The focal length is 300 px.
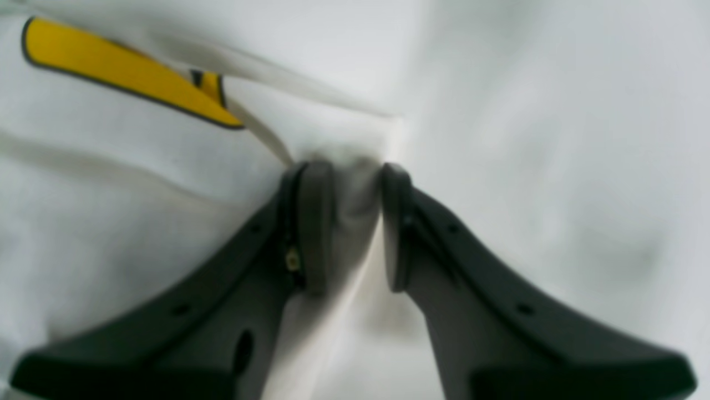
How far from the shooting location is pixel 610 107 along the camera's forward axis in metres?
0.14

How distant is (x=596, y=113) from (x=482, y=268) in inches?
4.72

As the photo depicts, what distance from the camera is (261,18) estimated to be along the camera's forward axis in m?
0.13

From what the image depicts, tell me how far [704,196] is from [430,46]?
140 millimetres

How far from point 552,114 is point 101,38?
7.32 inches

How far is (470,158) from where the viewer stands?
5.47 inches

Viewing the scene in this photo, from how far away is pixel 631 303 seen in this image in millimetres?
133

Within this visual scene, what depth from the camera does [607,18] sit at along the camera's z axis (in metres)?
0.14

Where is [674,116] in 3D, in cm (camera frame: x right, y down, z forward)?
(14.4, -3.8, 13.5)

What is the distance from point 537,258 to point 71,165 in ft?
0.62

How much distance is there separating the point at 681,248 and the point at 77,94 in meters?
0.25

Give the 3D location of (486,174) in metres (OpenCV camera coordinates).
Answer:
(0.060, -0.012, 0.138)

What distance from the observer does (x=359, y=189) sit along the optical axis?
11.6cm

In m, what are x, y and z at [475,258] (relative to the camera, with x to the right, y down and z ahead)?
(0.028, 0.013, 0.071)

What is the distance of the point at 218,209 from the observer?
4.48 inches

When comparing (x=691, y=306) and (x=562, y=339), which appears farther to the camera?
(x=691, y=306)

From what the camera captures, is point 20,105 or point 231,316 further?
point 20,105

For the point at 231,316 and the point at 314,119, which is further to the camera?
the point at 314,119

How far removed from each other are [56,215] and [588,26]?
0.763 ft

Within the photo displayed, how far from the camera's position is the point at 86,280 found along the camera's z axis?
0.358ft

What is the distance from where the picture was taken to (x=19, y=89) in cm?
10.6
